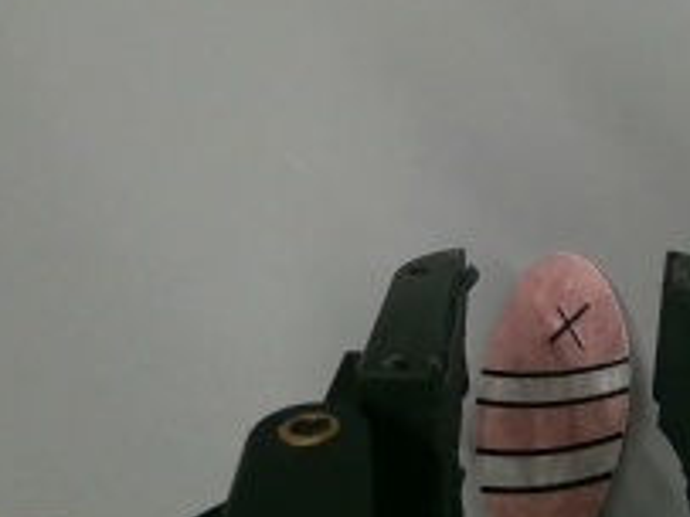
[request] Guess how far the point at (514, 396) is from the lens. Tell me briefly.
[reply] Around 0.090 m.
[request] is the camera less than 0.2 m away from the point at (212, 69)
[reply] Yes.
[request] Estimate the distance that separates the point at (294, 158) and the point at (164, 100). Tell me briefly.
[reply] Roughly 0.030 m in a straight line.
